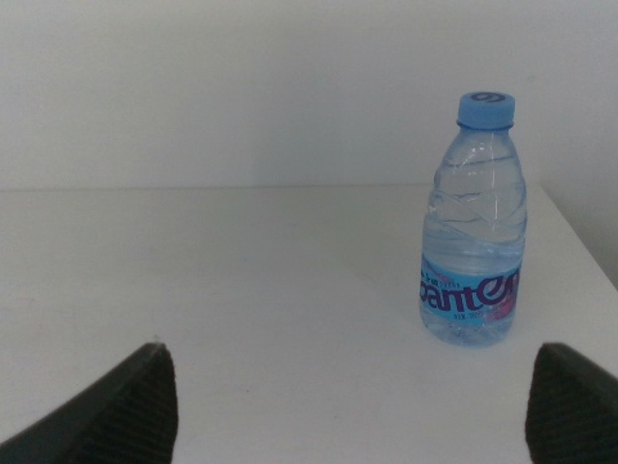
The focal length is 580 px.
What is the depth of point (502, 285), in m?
0.380
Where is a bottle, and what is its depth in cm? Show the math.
Pixel: (478, 214)
Opposite edges: (462, 344), (488, 91)
Size in the image = sqrt((488 - 462)^2 + (344 - 91)^2) = 254 px
Physical size: about 16.6 cm
Depth = focal length * physical size / size in the image = 580 * 16.6 / 254 = 37.9 cm
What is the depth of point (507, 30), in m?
0.562
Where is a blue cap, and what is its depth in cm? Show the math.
Pixel: (486, 107)
Opposite edges: (458, 110), (514, 110)
Size in the image = 514 - 458 = 56 px
Physical size: about 3.1 cm
Depth = focal length * physical size / size in the image = 580 * 3.1 / 56 = 32.1 cm
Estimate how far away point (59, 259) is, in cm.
51.9
